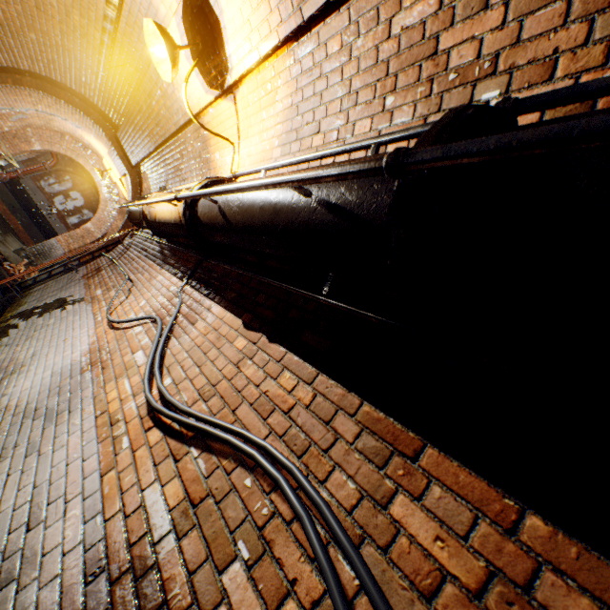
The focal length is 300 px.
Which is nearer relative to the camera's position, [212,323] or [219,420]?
[219,420]

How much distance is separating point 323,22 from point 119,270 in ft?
18.7

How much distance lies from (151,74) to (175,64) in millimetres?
2195

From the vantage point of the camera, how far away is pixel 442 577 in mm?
854

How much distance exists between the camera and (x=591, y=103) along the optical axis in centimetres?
109

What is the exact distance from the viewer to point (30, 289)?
8023 millimetres

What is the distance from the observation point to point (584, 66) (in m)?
1.11

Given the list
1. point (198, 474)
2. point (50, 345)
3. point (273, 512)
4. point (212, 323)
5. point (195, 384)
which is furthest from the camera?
point (50, 345)

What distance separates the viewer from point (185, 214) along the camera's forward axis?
2.30 m

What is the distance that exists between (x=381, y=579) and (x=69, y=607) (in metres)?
1.22

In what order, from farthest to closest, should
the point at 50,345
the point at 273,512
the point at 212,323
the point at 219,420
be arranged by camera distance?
the point at 50,345 → the point at 212,323 → the point at 219,420 → the point at 273,512

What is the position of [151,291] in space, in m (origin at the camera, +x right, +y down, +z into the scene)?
(-2.07, -0.19, 4.11)

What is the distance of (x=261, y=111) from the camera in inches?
116

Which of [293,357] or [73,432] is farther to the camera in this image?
[73,432]

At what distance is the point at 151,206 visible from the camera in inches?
137

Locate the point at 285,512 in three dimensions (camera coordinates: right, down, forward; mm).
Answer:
(-75, 798, 1174)

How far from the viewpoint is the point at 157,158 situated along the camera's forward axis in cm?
655

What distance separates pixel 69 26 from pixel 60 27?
0.88 feet

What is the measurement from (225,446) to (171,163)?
233 inches

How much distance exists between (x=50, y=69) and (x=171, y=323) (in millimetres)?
7741

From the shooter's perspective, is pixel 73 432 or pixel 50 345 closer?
pixel 73 432

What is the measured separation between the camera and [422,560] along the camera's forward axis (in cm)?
90

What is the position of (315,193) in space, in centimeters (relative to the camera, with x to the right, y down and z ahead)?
(4, -42, 115)
